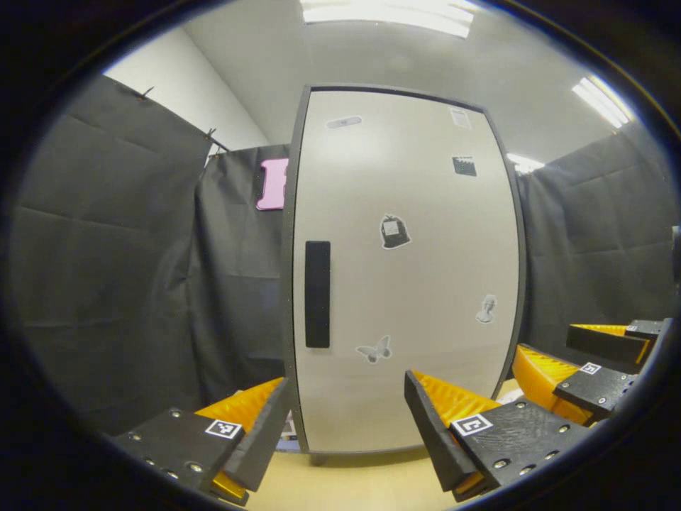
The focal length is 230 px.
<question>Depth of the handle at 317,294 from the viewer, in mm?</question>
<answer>294 mm</answer>
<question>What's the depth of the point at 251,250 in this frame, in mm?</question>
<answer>1100 mm</answer>
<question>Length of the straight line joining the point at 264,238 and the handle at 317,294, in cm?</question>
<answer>93 cm</answer>
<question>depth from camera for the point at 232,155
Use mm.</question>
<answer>1245 mm</answer>
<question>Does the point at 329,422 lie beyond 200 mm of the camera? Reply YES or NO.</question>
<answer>YES</answer>
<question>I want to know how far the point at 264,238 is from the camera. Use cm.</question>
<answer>114 cm</answer>
